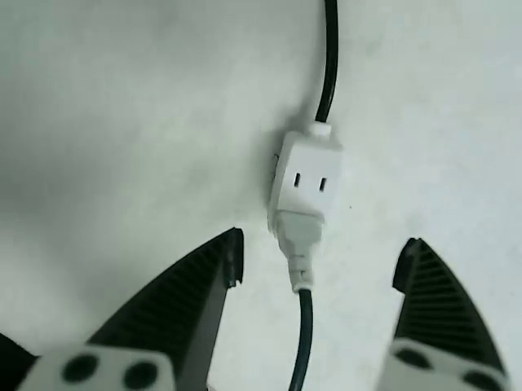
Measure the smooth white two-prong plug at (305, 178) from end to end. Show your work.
Physical size ≈ 6.5 cm
Edge pixels: (286, 257), (320, 122)
Size in the image = √((320 − 286)² + (257 − 122)²) = 139 px
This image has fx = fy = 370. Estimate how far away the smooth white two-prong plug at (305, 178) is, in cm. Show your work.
Depth = focal length × physical size ÷ size in the image = 370 × 6.5 ÷ 139 = 17.3 cm
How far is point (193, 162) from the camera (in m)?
0.191
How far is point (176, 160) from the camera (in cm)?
19.1
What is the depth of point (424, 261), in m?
0.113
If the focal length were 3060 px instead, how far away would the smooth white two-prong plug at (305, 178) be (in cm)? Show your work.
Depth = focal length × physical size ÷ size in the image = 3060 × 6.5 ÷ 139 = 143.1 cm
